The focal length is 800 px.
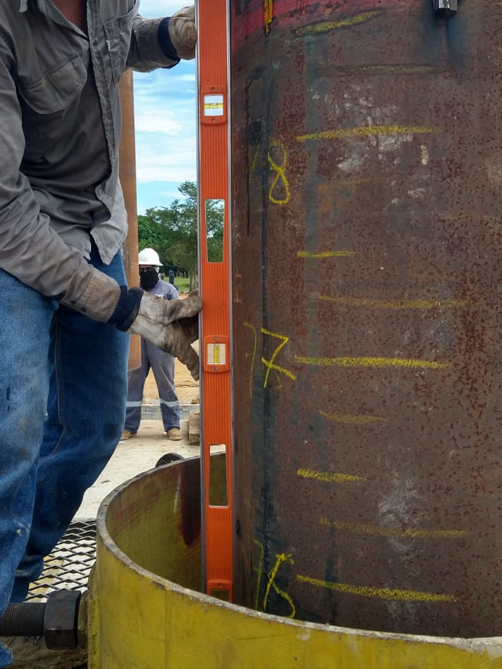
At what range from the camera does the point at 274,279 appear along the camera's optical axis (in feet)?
5.21

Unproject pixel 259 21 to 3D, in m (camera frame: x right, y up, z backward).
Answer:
(0.02, 0.64, -1.59)

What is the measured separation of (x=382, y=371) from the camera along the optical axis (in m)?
1.47

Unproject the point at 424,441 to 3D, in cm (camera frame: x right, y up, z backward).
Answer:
(31, -19, -147)

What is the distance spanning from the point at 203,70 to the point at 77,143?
537 millimetres

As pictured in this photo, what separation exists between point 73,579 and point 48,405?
3.07 feet

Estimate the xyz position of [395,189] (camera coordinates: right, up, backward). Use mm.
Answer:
(260, 263, -1439)

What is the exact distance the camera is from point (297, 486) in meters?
1.59

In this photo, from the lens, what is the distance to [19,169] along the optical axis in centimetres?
186

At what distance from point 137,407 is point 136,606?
5.51m

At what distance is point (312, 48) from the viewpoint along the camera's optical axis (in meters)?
1.48

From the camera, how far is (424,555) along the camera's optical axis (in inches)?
59.4

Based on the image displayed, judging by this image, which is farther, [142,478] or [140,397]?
[140,397]

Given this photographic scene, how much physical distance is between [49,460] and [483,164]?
1521 millimetres

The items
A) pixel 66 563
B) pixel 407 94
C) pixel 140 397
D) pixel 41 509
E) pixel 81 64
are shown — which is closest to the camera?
pixel 407 94

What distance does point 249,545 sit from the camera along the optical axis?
1761 millimetres

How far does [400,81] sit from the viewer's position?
56.0 inches

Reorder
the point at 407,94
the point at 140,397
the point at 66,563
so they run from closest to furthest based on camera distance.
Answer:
1. the point at 407,94
2. the point at 66,563
3. the point at 140,397

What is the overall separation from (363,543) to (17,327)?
2.94ft

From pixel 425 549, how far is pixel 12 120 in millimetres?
1261

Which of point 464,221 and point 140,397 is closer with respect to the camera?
point 464,221

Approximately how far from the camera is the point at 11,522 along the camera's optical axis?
1.82 meters

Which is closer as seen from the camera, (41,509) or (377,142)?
(377,142)
